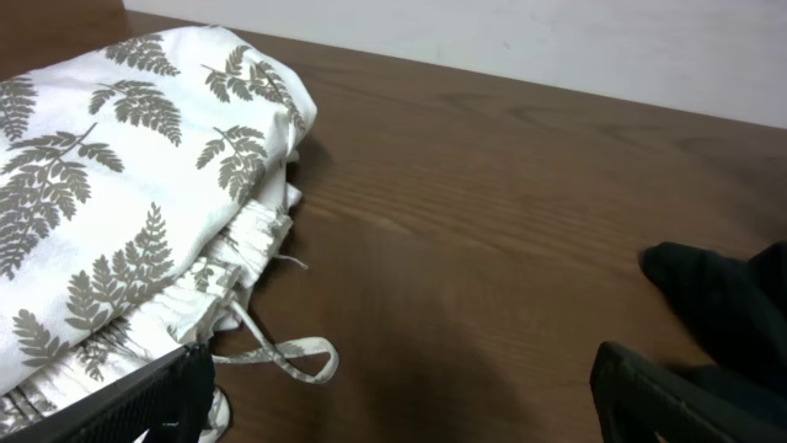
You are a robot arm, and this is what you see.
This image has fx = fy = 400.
<question>Lining up with the cloth @ (149,127) — what's the left/right and up/down move for the gripper? [cm]</question>
<answer>15 cm to the left / 2 cm up</answer>
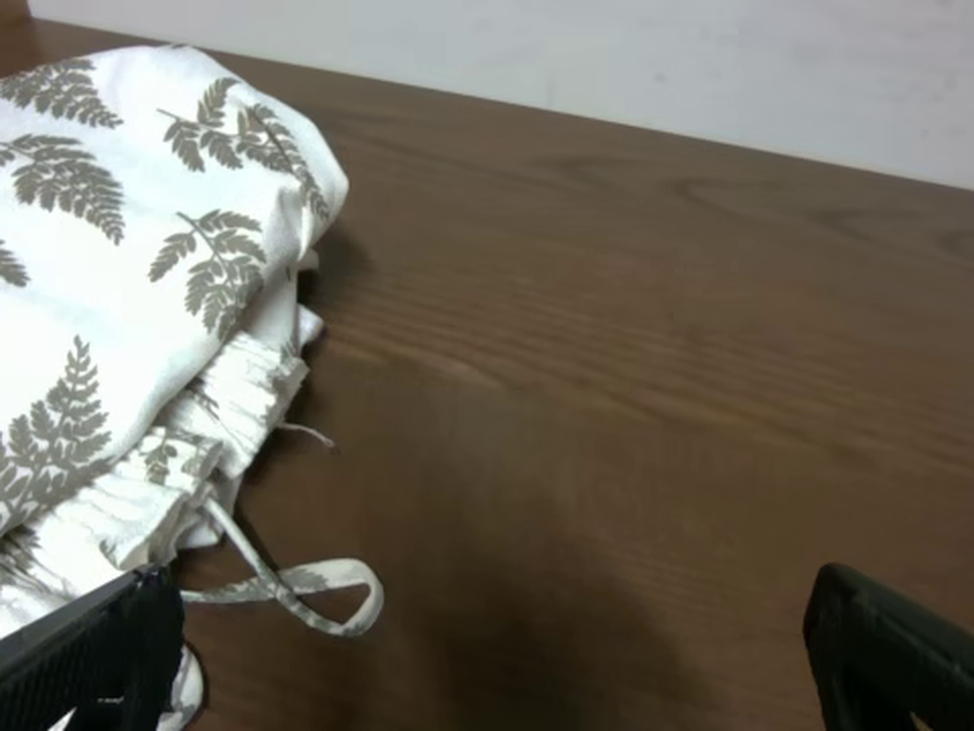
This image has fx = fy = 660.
<question>Lining up with the cloth @ (76,210) — what's the left/right and up/down move for the gripper? [cm]</question>
<answer>15 cm to the left / 2 cm up</answer>
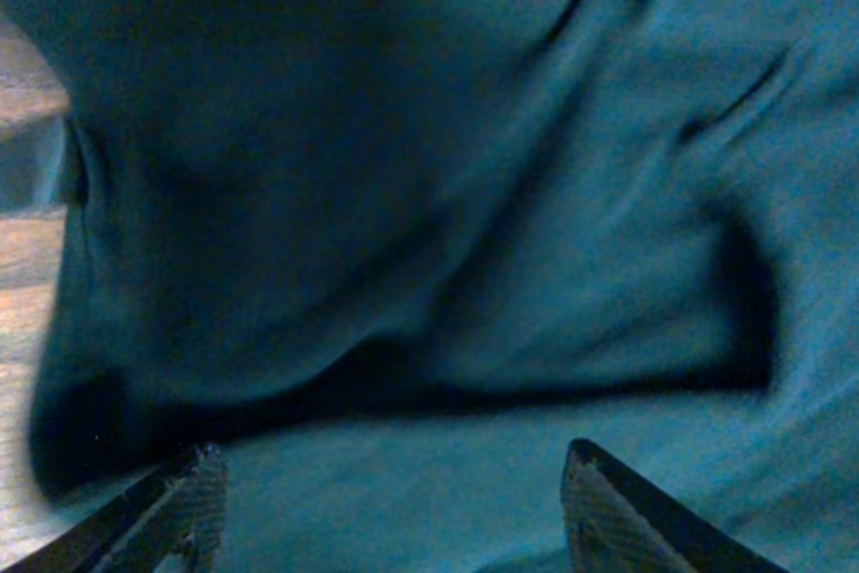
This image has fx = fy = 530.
<question>Lining up with the garment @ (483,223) — what's the left/right and up/down move for the gripper? [cm]</question>
<answer>3 cm to the right / 2 cm up</answer>
